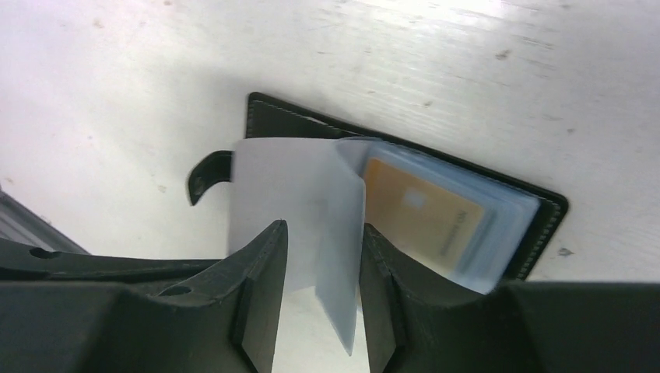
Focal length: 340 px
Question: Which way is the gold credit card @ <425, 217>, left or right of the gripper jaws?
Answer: right

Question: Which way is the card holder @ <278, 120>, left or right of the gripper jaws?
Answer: left

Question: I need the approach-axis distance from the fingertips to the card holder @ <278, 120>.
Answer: 2.5 in

